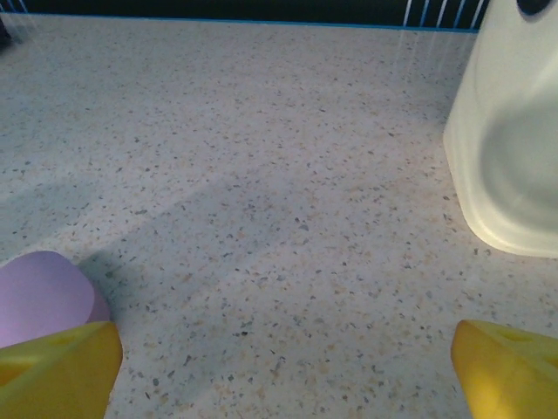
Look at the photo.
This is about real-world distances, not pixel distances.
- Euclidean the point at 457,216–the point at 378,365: 0.103 m.
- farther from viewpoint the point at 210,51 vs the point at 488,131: The point at 210,51.
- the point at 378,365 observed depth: 0.150 m.
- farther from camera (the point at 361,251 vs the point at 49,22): The point at 49,22.
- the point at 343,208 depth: 0.208 m.
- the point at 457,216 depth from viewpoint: 0.201 m.
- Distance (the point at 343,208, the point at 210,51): 0.240 m.
